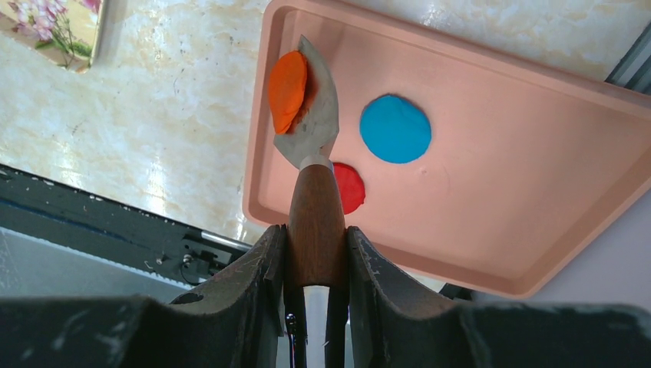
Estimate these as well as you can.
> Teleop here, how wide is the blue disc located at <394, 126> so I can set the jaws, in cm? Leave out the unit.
6.7
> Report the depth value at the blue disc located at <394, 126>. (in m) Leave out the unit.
0.295
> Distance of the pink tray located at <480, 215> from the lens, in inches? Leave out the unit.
13.4
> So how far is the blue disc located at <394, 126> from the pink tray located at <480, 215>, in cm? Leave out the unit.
13.6
